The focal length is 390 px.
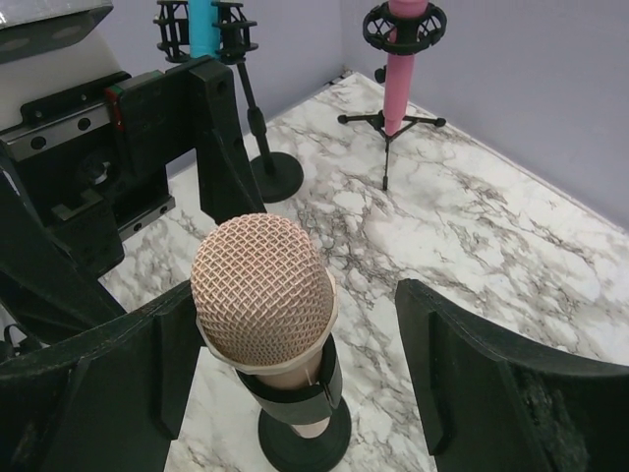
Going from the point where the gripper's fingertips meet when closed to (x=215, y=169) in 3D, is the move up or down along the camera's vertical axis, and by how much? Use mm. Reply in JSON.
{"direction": "up", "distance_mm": 59}

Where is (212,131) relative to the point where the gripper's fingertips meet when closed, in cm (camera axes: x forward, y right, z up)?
(5.3, -4.9, 7.6)

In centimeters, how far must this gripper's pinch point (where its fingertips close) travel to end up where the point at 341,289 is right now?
40.7

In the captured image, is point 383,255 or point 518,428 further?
point 383,255

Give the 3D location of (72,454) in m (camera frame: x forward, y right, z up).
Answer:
(0.068, -0.044, -0.039)

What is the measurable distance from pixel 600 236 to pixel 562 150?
0.450ft

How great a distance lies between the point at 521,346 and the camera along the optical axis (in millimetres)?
80

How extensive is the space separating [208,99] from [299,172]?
482mm

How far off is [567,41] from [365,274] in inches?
15.67

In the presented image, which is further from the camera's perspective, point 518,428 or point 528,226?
point 528,226

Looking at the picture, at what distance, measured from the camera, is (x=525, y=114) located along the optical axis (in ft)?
1.930

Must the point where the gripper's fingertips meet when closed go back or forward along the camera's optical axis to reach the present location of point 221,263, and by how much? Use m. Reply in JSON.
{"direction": "back", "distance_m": 0.030}

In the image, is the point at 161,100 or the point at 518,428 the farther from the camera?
the point at 161,100

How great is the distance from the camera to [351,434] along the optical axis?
446mm

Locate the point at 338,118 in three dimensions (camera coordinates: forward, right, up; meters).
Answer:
(0.748, 0.042, 0.232)

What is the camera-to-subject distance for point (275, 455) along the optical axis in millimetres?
435

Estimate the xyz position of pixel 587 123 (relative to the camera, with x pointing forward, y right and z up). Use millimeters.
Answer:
(520, 369, 156)

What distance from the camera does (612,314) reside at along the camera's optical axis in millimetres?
490

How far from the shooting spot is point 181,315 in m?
0.120

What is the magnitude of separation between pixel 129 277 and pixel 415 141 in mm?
539

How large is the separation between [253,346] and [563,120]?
601 millimetres

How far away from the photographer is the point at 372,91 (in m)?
0.793

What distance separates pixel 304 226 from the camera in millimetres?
620

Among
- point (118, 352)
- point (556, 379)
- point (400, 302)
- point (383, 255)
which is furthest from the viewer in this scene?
point (383, 255)

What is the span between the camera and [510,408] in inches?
2.47

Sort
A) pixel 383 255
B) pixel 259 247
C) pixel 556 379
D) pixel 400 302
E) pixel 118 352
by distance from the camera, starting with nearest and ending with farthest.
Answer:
pixel 556 379 → pixel 118 352 → pixel 259 247 → pixel 400 302 → pixel 383 255

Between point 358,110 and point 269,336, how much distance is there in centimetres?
71.4
